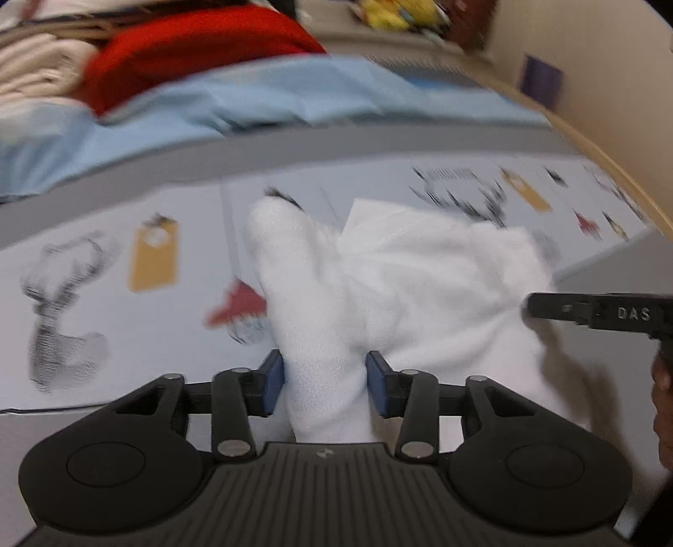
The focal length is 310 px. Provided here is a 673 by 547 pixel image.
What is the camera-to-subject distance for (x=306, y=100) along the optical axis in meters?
0.571

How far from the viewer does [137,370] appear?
0.802 feet

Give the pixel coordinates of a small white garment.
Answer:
(404, 278)

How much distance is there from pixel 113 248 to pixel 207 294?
17.0 cm

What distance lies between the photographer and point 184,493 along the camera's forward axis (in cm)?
4.4

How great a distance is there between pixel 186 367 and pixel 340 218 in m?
0.254

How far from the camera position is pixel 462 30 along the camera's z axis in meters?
0.986

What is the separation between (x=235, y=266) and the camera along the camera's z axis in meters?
0.332

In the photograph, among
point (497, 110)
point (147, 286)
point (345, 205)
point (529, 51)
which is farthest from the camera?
point (529, 51)

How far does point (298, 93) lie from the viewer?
0.566 metres

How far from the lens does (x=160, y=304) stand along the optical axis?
0.962 feet

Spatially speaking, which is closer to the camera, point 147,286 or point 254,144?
point 147,286

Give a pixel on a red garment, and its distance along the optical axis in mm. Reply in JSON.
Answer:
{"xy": [189, 46], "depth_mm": 452}

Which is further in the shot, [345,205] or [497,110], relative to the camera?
[497,110]

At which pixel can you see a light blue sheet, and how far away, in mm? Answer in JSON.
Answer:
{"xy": [253, 105], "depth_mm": 535}

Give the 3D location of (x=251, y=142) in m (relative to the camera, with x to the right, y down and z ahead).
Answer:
(-0.141, -0.256, 0.527)

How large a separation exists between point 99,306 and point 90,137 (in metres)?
0.482

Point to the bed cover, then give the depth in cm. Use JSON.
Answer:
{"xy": [126, 295], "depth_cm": 29.6}

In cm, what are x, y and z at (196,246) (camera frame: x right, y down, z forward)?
(-15.6, -4.1, 34.9)

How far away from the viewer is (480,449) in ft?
0.183

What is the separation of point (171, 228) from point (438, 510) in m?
0.408
